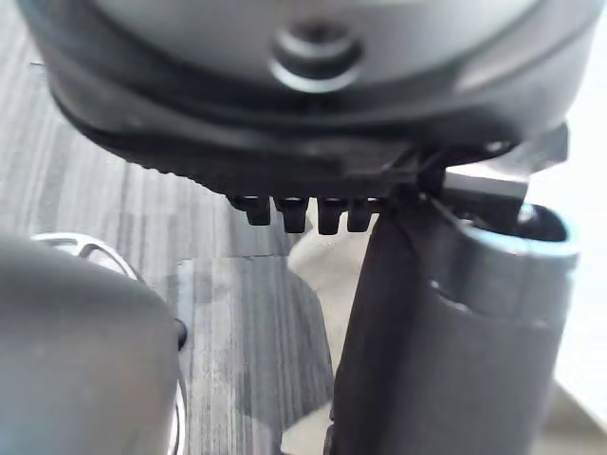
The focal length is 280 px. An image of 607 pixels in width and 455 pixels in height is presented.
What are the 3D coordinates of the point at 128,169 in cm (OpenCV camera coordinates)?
(-42.7, -16.8, 64.2)

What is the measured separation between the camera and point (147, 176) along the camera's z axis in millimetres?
648

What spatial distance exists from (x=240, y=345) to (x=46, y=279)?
478 mm

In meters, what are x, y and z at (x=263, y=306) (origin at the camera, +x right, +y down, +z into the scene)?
(-0.113, 0.137, 0.605)

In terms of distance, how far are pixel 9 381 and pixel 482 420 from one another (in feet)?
0.46

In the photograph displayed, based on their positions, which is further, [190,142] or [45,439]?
[45,439]

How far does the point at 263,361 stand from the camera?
0.57 metres

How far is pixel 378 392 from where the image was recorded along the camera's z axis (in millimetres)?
62

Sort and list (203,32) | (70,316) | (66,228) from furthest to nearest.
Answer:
(66,228) → (70,316) → (203,32)

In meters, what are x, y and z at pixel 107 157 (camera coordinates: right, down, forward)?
(-0.474, -0.194, 0.640)

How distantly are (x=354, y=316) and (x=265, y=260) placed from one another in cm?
58.4

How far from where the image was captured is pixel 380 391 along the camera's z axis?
0.203 ft

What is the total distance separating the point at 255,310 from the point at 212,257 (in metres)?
0.15

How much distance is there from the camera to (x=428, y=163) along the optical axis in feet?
0.19

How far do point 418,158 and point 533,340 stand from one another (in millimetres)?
39

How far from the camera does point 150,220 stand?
60.5 centimetres

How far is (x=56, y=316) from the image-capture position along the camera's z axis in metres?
0.12

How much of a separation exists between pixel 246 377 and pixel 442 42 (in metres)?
0.60

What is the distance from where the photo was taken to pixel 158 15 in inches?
1.61

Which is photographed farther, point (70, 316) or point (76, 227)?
point (76, 227)

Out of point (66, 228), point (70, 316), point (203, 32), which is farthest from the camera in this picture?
point (66, 228)

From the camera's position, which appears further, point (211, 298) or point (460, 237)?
point (211, 298)

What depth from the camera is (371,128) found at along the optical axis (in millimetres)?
50
